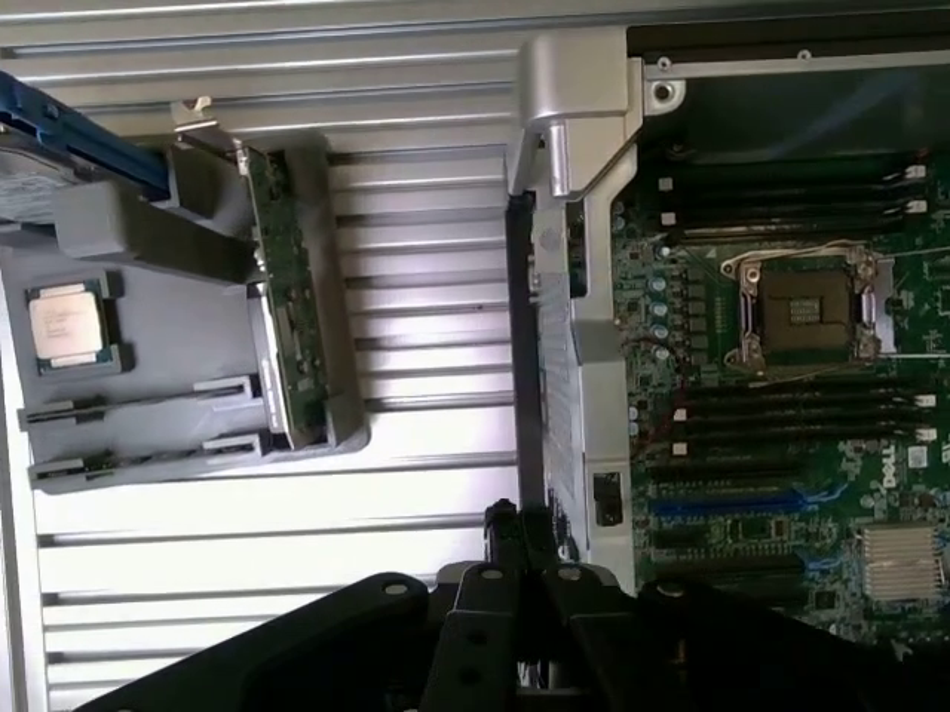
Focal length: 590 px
From which side should air be blown at the CPU socket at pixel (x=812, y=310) to move it away from the photo's middle, left or right?
left
If you stood beside the camera facing the same way as the lens, which side is the motherboard at pixel (x=783, y=288) on, right or left?
right
